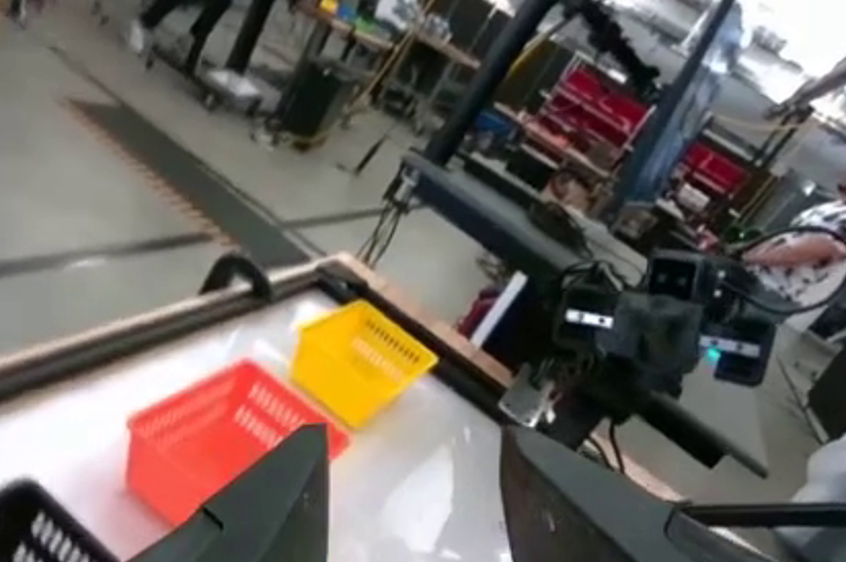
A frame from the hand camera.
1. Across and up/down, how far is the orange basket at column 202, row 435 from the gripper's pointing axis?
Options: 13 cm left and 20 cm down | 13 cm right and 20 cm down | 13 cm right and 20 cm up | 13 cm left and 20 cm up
13 cm left and 20 cm down
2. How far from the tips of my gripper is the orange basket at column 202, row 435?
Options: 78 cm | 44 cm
44 cm
